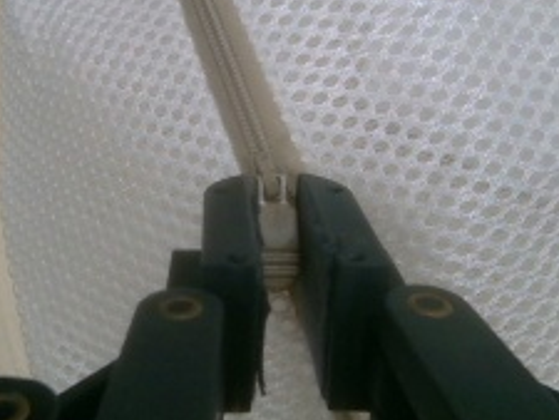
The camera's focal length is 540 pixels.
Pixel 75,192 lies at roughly 13.8 centimetres from the camera.
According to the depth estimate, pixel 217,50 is 13.2 centimetres from the camera.
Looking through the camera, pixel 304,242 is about 9.7 centimetres away.
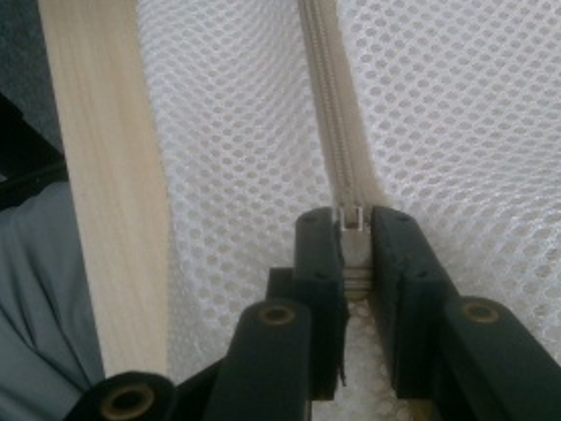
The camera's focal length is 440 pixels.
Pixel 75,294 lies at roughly 21.6 centimetres from the camera.
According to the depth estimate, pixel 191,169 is 13.4 centimetres from the camera.
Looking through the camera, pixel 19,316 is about 21.8 centimetres away.
